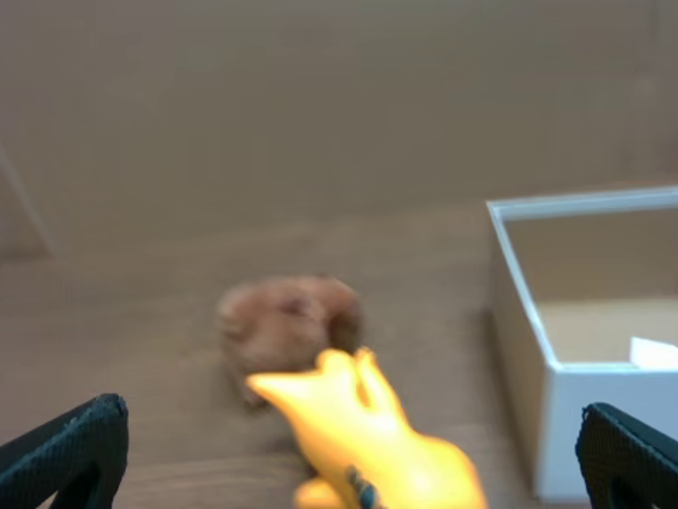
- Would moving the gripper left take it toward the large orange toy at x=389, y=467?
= no
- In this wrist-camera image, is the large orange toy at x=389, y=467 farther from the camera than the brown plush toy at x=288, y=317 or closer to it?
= closer
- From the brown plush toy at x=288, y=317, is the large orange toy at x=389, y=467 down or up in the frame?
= down
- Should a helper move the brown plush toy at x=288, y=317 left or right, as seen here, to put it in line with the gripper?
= right
